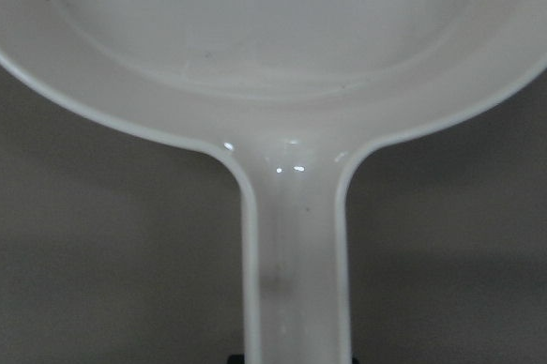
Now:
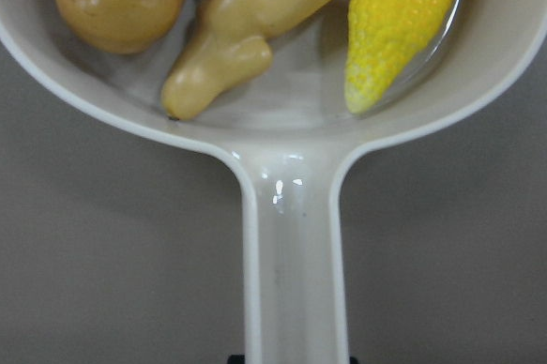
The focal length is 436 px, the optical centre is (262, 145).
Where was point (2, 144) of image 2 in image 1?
out of view
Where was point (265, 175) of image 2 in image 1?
moved
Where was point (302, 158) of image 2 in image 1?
moved
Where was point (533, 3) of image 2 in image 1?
out of view
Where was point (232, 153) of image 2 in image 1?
moved
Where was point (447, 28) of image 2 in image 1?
out of view
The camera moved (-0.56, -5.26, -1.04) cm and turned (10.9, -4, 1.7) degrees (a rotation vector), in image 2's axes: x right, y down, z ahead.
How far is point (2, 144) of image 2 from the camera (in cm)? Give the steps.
In image 1: out of view, so can't triangulate
Estimated depth ~ 19.6 cm
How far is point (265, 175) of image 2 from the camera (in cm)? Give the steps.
In image 1: it moved, so can't triangulate
Estimated depth ~ 14.5 cm
